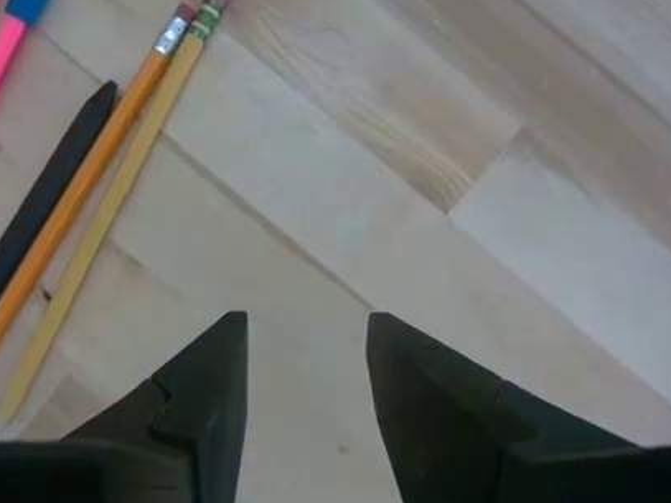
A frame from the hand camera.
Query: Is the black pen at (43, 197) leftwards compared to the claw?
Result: Yep
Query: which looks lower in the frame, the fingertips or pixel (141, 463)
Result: Pixel (141, 463)
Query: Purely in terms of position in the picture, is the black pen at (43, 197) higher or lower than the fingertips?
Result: Higher
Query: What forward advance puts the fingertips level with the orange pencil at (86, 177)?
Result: Approx. 9.9 cm
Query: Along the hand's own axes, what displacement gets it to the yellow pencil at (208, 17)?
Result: 2.9 cm to the left / 6.4 cm up / 11.9 cm forward
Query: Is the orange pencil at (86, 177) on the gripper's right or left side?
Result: Left
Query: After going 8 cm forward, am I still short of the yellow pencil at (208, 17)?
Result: Yep
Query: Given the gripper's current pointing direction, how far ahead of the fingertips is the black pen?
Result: Approx. 9.7 cm
